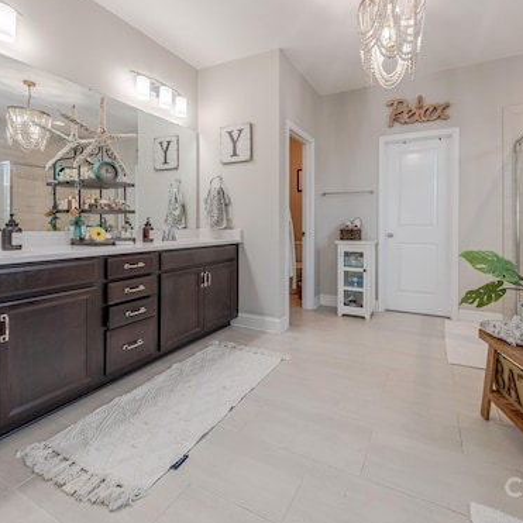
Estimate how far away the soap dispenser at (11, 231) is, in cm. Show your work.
Endpoints: (11, 213), (11, 250)
True size: about 21.8 cm
Size in pixels = 250 - 213 = 37 px
Focal length: about 280 px
Depth = focal length * true size / size in pixels = 280 * 21.8 / 37 = 165.0 cm
